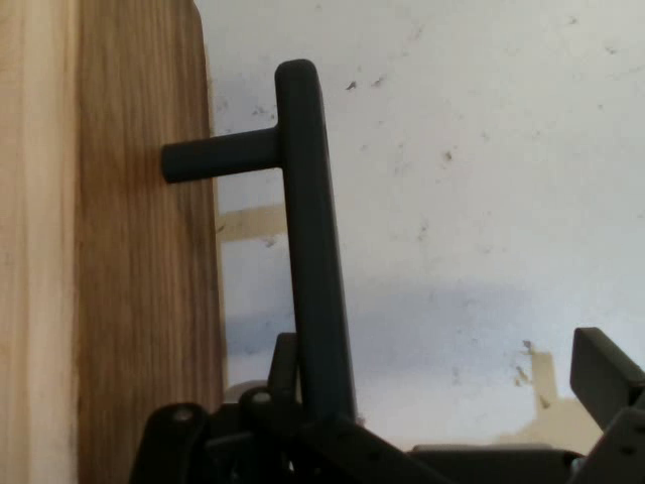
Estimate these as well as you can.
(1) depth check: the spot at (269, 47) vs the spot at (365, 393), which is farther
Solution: The more distant is the spot at (269, 47).
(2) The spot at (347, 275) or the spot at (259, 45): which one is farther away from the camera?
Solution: the spot at (259, 45)
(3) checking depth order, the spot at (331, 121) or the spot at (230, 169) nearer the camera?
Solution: The spot at (230, 169), by the look of it.
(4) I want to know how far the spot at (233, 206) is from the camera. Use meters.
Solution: That's 0.273 m.
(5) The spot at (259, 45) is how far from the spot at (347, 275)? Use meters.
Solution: Just about 0.122 m.
